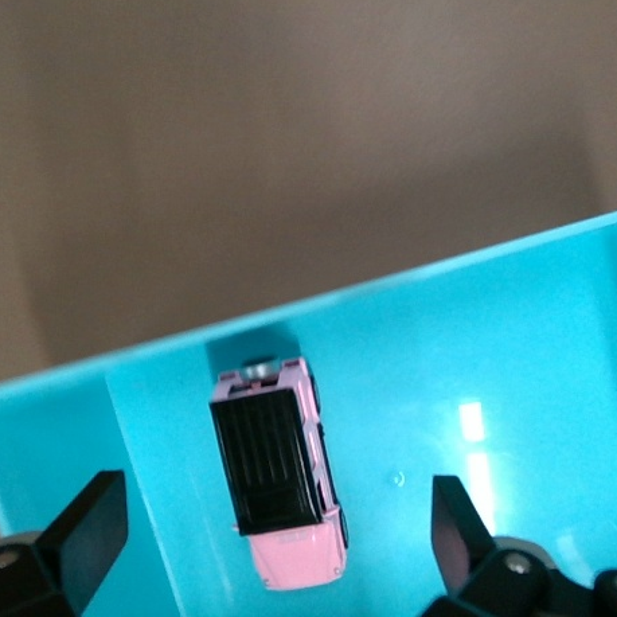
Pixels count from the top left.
The gripper-frame move from the fingertips to the teal bin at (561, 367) is 6 in to the right, 0 in up and 5 in forward.
